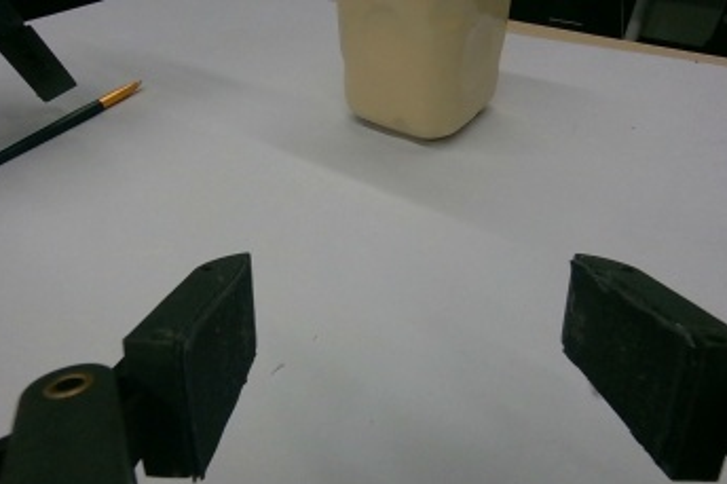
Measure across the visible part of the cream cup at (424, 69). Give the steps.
True size ≈ 9.4 cm
Edge pixels: (345, 69), (497, 69)
Size in the image = 497 - 345 = 152 px
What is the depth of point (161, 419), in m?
0.07
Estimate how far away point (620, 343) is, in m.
0.08
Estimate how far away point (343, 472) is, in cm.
14.5
